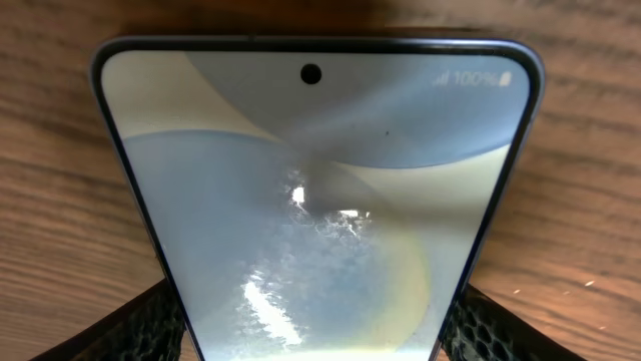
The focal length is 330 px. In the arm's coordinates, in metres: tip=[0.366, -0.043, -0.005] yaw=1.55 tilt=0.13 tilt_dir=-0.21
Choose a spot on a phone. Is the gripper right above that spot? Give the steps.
Phone: at (318, 150)
Where the gripper would land: (317, 296)
Offset right in the image ≈ 0.000 m
Offset up in the image ≈ 0.051 m
Image right, in the arm's axes = (cos(yaw), sin(yaw)) = (cos(1.55), sin(1.55)) = (0.021, 1.000)
Image up, in the arm's axes = (-sin(yaw), cos(yaw)) = (-1.000, 0.021)
Move = offset right × image right + offset up × image up = 0.000 × (0.021, 1.000) + 0.051 × (-1.000, 0.021) = (-0.051, 0.001) m
Goal = tip + move = (0.366, -0.043) + (-0.051, 0.001) = (0.315, -0.042) m
Distance to move = √((-0.051)² + 0.001²) = 0.051 m
Lined up (within 0.02 m)? 0.051 ≥ 0.02, so no
